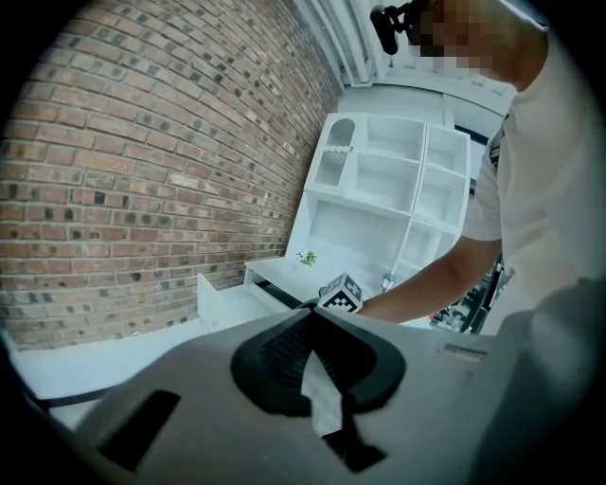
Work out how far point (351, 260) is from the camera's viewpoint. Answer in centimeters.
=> About 110.1 centimeters from the camera.
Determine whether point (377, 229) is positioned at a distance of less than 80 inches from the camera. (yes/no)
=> yes
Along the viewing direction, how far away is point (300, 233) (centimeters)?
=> About 112.1 centimeters.
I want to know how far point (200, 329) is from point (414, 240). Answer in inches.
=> Straight line: 60.1 inches.
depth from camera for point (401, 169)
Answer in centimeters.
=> Close to 78.4 centimeters.
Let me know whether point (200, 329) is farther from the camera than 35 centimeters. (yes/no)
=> yes
